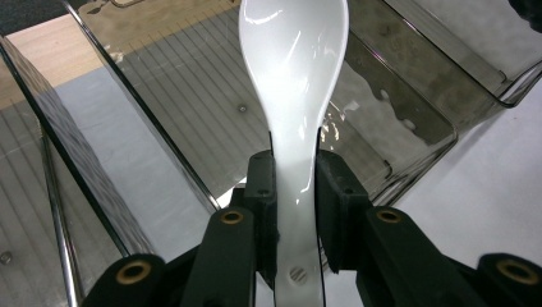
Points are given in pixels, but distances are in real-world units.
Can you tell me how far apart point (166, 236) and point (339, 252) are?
0.538 feet

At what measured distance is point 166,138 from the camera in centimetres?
15.2

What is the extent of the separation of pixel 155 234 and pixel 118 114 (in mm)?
107

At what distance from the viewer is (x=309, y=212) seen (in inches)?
3.55

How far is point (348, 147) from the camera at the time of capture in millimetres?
249

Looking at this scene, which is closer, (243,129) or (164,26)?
(243,129)

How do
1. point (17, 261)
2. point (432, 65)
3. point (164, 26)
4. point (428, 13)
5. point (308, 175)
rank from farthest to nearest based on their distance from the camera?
point (428, 13) → point (164, 26) → point (432, 65) → point (17, 261) → point (308, 175)

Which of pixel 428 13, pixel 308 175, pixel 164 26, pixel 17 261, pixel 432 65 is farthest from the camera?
pixel 428 13

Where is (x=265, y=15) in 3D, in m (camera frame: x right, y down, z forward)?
(-0.002, -0.044, 0.088)

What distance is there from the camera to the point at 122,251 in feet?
0.41

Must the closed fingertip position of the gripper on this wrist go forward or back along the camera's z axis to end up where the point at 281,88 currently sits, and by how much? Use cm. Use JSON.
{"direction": "back", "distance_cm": 2.3}

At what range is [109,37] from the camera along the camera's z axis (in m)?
0.24

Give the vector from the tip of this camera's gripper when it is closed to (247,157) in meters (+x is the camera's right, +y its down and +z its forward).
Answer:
(-0.029, -0.004, 0.119)

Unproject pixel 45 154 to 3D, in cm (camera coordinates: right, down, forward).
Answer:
(-17.3, 0.0, 21.1)

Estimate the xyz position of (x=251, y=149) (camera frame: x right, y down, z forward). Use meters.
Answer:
(-0.017, -0.004, 0.236)

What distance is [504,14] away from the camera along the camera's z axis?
11.30 inches

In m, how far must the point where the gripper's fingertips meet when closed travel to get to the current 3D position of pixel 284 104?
0.03

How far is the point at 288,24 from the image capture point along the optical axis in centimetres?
8.8

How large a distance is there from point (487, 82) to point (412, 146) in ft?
0.57

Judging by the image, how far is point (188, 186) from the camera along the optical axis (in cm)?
21.6

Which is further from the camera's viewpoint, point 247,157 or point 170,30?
point 170,30

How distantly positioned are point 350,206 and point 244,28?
0.208 feet

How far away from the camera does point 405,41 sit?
0.736 ft

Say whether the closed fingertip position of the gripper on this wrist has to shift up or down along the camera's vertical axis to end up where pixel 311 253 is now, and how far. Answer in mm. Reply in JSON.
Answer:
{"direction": "down", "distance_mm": 26}

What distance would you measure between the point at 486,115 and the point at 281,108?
0.668 ft

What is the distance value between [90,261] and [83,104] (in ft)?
0.42

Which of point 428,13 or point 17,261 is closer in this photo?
point 17,261
